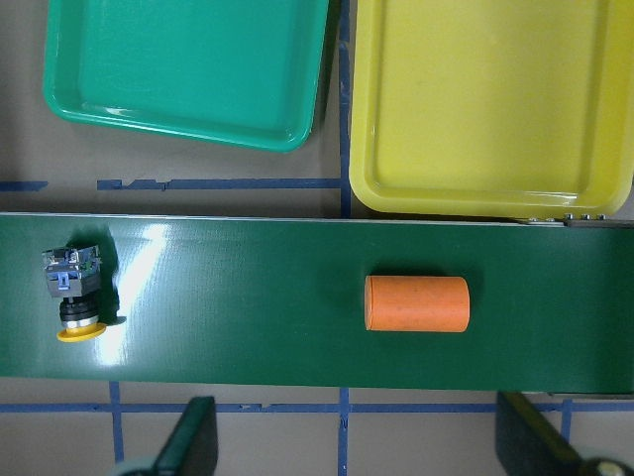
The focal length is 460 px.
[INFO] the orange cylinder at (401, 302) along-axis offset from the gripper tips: 21.3 centimetres
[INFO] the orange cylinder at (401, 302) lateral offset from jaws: 5.4 centimetres to the right
